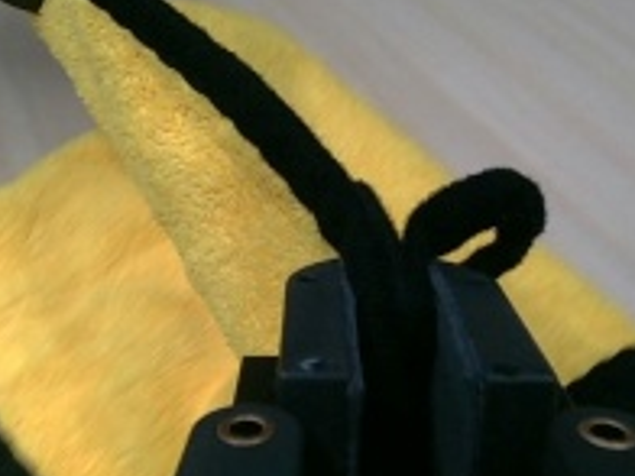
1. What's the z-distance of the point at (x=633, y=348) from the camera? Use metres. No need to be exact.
0.18
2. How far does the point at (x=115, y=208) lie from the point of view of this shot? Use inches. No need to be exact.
9
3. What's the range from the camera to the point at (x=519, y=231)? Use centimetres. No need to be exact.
10
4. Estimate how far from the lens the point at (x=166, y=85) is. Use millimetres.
167
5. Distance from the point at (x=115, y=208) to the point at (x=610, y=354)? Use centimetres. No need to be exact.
15
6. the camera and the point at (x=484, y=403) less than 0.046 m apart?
Nope
